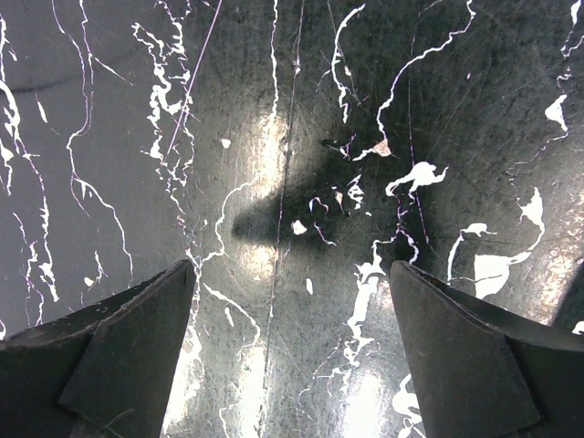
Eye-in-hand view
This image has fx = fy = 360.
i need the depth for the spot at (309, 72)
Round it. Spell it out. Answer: Fourteen centimetres.
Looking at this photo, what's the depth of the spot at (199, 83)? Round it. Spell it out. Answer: Fifteen centimetres.
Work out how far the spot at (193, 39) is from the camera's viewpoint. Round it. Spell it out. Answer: Fifteen centimetres.
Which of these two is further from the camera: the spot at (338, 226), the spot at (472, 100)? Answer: The spot at (338, 226).
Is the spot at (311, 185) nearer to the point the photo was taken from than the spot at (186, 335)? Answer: Yes.
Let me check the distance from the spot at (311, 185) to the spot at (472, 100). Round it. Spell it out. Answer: Seven centimetres.
